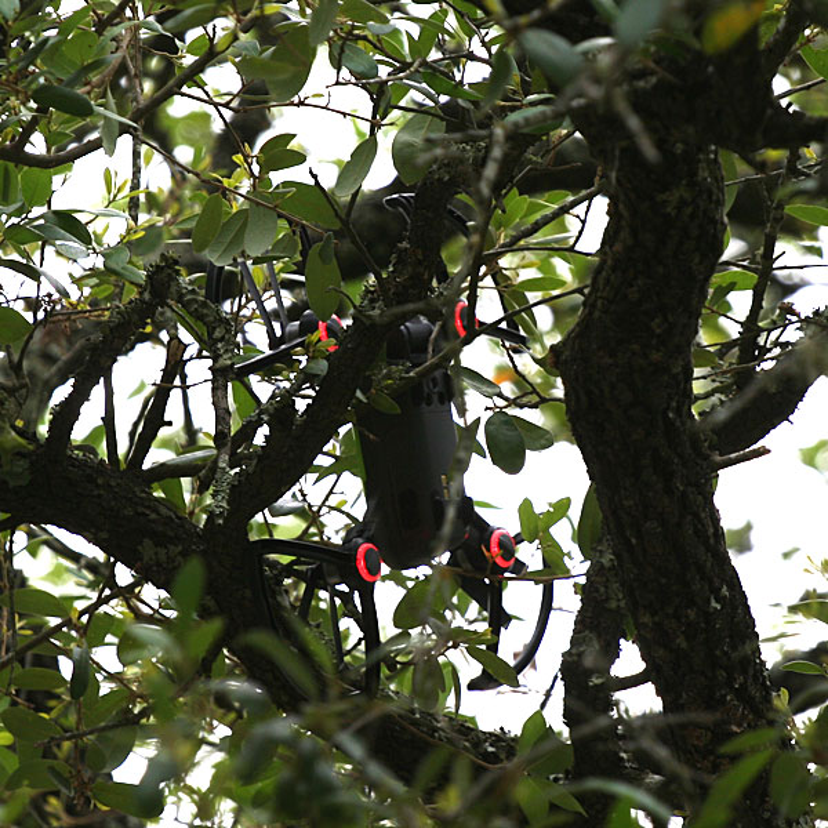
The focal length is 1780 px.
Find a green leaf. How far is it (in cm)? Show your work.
Position in the image: (323, 279)
Opposite edges: (323, 320), (326, 233)
Size in the image = √((326 − 323)² + (320 − 233)²) = 87 px
Real size ≈ 6.1 cm
Distance from the camera = focal length × real size / size in the image = 1780 × 6.1 / 87 = 124.8 cm
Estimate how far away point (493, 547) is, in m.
1.332
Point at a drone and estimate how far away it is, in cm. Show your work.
Position in the image: (396, 487)
Opposite edges: (388, 198), (471, 686)
Size in the image = √((471 − 388)² + (686 − 198)²) = 495 px
Real size ≈ 37.0 cm
Distance from the camera = focal length × real size / size in the image = 1780 × 37.0 / 495 = 133.1 cm
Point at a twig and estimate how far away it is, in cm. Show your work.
Position in the image: (158, 405)
Opposite edges: (134, 469), (180, 340)
Size in the image = √((180 − 134)² + (469 − 340)²) = 137 px
Real size ≈ 10.8 cm
Distance from the camera = focal length × real size / size in the image = 1780 × 10.8 / 137 = 140.3 cm
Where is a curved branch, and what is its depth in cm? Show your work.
Position in the image: (108, 352)
Opposite edges: (46, 450), (169, 261)
Size in the image = √((169 − 46)² + (450 − 261)²) = 225 px
Real size ≈ 16.7 cm
Distance from the camera = focal length × real size / size in the image = 1780 × 16.7 / 225 = 132.1 cm
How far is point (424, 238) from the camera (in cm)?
129.2
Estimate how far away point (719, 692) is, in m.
1.232
